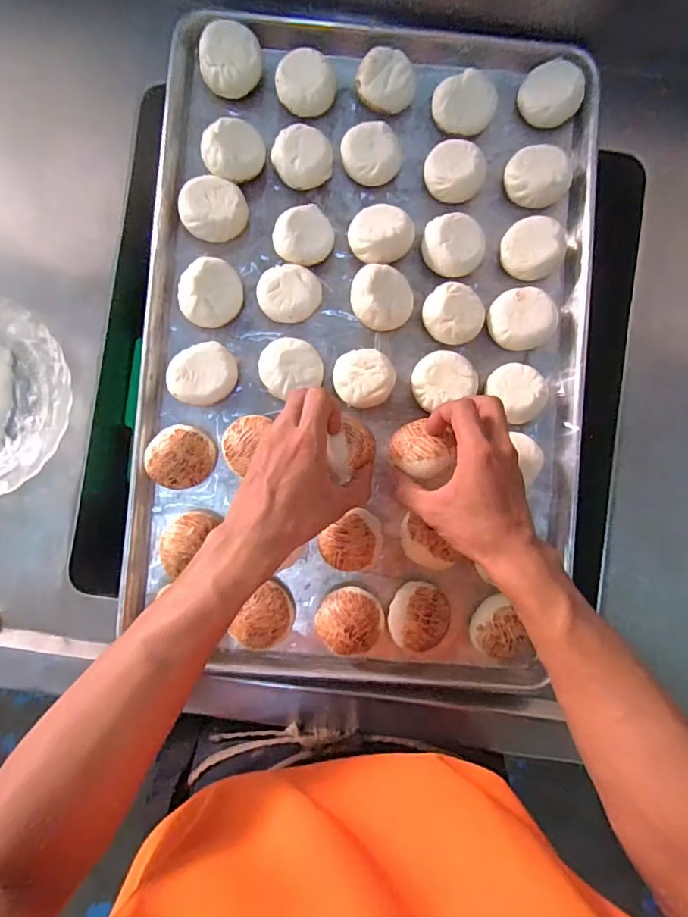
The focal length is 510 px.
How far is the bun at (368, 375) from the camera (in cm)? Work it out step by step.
Endpoints: (332, 378), (396, 378)
Physical span: about 5.9 cm
Span in pixels = 396 - 332 = 64 px
Distance = focal length * physical span / span in pixels = 510 * 5.9 / 64 = 47.0 cm
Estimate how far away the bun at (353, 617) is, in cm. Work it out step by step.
Endpoints: (314, 621), (384, 621)
Physical span: about 6.4 cm
Span in pixels = 384 - 314 = 70 px
Distance = focal length * physical span / span in pixels = 510 * 6.4 / 70 = 46.6 cm
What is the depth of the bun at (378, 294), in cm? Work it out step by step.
Endpoints: (381, 264), (381, 332)
Physical span: about 6.3 cm
Span in pixels = 332 - 264 = 68 px
Distance = focal length * physical span / span in pixels = 510 * 6.3 / 68 = 47.2 cm
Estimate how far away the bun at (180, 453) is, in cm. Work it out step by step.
Endpoints: (143, 456), (217, 456)
Physical span: about 6.6 cm
Span in pixels = 217 - 143 = 74 px
Distance = focal length * physical span / span in pixels = 510 * 6.6 / 74 = 45.5 cm
